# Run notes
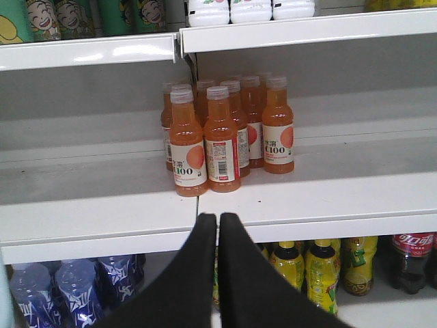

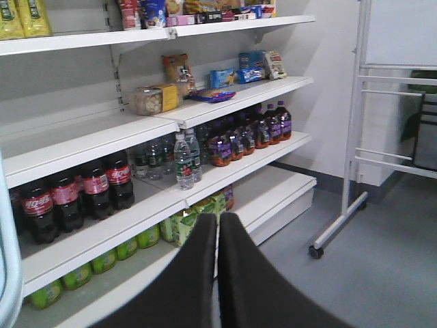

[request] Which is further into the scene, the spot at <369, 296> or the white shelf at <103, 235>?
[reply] The spot at <369, 296>
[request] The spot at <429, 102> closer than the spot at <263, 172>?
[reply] Yes
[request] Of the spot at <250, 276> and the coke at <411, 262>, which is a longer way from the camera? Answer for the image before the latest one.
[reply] The coke at <411, 262>
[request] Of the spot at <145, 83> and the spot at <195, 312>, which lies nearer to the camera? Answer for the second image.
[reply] The spot at <195, 312>
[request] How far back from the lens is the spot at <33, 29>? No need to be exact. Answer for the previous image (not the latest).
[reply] ~51 cm
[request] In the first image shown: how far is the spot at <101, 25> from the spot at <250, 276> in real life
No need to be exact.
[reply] ~74 cm
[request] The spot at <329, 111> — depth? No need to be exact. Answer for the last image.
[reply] ~190 cm
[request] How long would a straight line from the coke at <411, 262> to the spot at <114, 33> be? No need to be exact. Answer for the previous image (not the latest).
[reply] ~78 cm
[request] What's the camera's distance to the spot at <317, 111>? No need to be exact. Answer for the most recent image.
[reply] ~195 cm
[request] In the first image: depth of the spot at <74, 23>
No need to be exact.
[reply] ~62 cm
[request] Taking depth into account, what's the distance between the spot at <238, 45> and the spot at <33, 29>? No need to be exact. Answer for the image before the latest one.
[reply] ~32 cm
